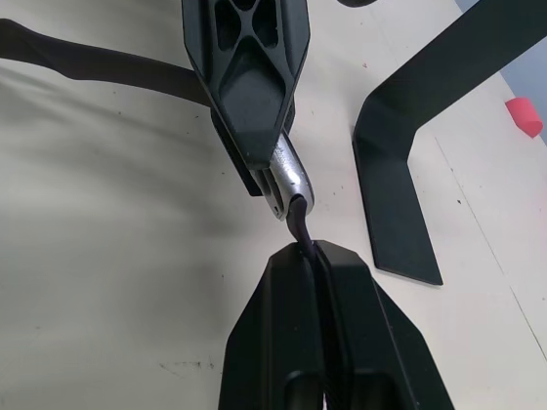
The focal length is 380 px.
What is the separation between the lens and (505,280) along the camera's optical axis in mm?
282

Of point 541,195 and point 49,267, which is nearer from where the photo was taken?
point 49,267

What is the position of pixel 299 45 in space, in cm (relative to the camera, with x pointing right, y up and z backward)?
(0.6, 3.6, -8.7)

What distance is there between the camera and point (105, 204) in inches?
4.91

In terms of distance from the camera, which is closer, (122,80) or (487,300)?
(122,80)

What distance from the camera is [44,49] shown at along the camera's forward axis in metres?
0.120

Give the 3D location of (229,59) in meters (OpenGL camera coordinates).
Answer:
(-0.010, 0.031, -0.083)

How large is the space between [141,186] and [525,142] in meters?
0.581

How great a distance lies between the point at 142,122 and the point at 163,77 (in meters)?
0.033

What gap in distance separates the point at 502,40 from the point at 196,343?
215mm

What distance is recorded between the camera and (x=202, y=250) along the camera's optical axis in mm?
138

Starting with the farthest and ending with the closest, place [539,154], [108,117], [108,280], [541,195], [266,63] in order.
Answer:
1. [539,154]
2. [541,195]
3. [108,117]
4. [108,280]
5. [266,63]

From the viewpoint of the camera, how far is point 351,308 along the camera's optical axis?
6.7 cm

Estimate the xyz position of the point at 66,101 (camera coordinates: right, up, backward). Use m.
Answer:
(-0.074, 0.037, -0.135)

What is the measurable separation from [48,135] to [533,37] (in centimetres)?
23.3

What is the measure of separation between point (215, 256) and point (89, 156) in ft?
0.182

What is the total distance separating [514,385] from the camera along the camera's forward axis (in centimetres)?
21.9

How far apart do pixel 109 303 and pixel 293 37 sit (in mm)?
87

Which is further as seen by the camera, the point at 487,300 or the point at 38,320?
the point at 487,300

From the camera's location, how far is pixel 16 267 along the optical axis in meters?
0.101

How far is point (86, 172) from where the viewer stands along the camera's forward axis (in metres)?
0.126

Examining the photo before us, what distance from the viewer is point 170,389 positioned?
108mm

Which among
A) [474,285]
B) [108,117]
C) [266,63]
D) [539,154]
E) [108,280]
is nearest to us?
[266,63]
